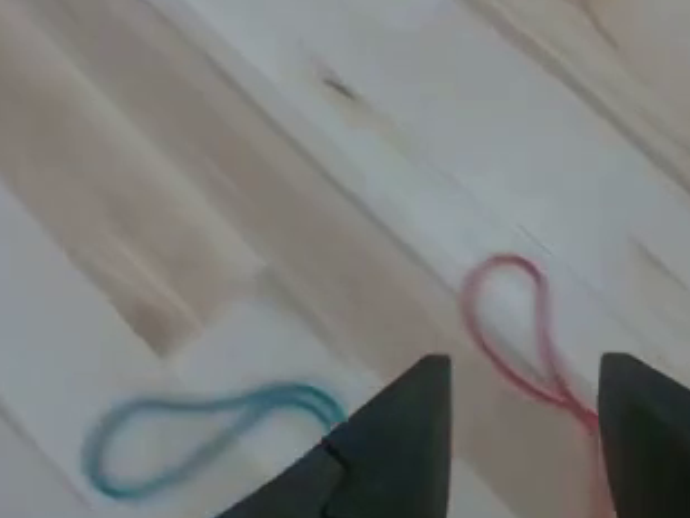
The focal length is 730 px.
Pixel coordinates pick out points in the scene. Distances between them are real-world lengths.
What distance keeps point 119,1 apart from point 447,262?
0.498 feet

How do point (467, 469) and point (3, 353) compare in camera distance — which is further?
point (3, 353)

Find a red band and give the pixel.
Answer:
(510,324)

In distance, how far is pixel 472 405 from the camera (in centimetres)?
21.7

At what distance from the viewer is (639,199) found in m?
0.223

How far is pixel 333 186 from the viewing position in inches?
9.51

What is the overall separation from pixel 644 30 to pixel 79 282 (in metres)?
0.206

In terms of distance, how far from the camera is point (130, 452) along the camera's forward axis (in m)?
0.231

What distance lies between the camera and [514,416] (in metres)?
0.214

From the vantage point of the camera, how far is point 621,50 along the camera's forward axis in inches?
9.31

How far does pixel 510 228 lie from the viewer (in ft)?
0.748

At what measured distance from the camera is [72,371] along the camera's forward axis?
0.788 ft

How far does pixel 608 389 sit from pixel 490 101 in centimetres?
15.8

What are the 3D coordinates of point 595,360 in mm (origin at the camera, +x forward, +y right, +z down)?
(214, 77, 31)

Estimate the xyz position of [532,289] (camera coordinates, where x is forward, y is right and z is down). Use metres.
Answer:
(0.222, 0.059, 0.009)

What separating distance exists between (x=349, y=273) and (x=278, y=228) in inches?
1.10

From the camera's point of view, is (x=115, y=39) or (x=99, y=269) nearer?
(x=99, y=269)

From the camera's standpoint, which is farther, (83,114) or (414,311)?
(83,114)
